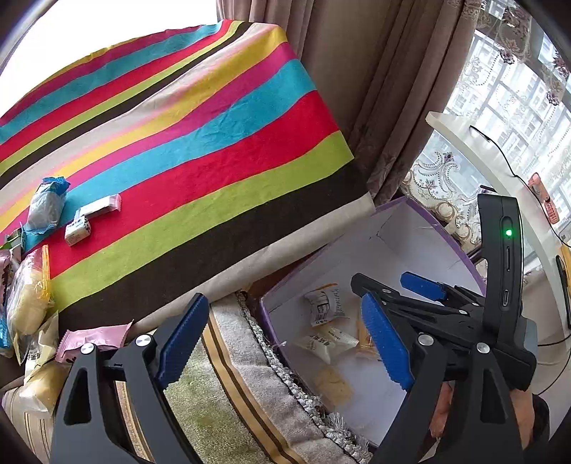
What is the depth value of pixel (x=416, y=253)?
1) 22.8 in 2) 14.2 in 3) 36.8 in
2) 14.2 in

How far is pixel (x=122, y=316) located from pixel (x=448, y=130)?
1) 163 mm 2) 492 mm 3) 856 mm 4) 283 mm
2) 492 mm

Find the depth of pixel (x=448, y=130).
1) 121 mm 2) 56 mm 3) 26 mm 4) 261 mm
4) 261 mm

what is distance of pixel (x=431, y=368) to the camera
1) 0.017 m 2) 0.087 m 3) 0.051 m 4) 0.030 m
3) 0.051 m

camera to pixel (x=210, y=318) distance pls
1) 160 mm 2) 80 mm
1) 160 mm

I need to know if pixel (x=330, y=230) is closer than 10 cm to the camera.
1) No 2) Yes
1) No

